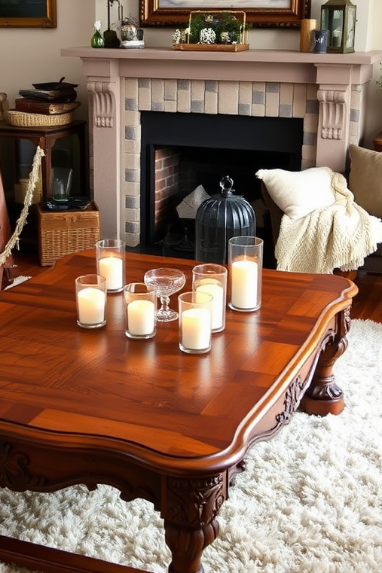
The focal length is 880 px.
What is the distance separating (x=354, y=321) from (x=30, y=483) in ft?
7.38

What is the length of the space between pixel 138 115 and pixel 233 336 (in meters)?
2.62

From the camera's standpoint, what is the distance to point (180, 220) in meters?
5.21

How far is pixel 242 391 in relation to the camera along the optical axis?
7.05 ft

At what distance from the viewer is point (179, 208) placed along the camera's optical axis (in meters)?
5.07

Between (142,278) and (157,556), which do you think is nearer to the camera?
(157,556)

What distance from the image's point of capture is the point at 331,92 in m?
4.35

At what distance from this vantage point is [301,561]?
7.45 feet

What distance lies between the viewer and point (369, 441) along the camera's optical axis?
2.87 meters

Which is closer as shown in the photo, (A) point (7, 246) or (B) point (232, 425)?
(B) point (232, 425)

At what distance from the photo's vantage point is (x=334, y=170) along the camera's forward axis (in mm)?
4481

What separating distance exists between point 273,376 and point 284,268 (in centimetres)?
191

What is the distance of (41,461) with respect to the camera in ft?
6.61

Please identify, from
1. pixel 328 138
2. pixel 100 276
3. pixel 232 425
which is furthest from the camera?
pixel 328 138

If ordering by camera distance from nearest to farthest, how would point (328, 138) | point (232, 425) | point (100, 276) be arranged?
point (232, 425)
point (100, 276)
point (328, 138)

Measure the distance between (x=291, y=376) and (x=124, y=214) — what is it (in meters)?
2.88

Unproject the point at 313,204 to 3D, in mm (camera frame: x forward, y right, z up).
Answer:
(4157, 573, 388)

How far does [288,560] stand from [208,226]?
1714mm

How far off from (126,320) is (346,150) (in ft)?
7.40

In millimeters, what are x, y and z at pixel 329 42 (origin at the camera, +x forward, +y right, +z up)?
(4314, 684, 1205)

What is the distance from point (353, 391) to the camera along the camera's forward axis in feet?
10.6

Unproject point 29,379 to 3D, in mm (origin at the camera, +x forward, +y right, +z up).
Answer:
(2211, -407, -232)
